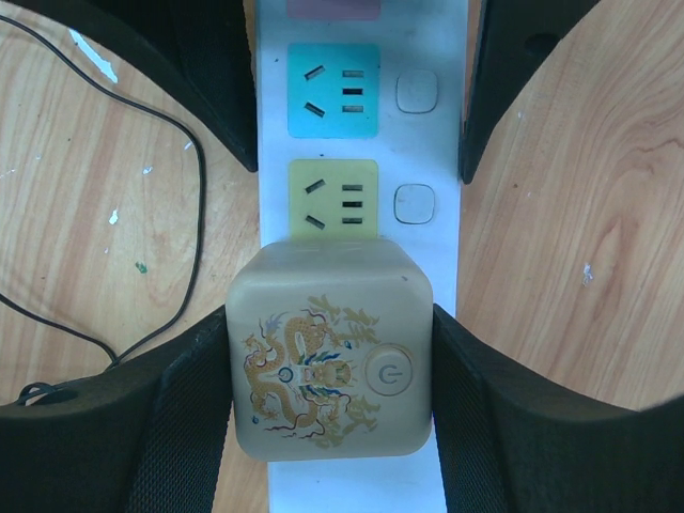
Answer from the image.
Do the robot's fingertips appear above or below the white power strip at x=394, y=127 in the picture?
below
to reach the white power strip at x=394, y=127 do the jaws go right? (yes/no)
yes
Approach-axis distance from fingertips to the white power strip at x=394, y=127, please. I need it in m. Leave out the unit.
0.065
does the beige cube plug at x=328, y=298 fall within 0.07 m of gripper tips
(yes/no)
yes
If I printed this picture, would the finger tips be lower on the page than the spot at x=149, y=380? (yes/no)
no
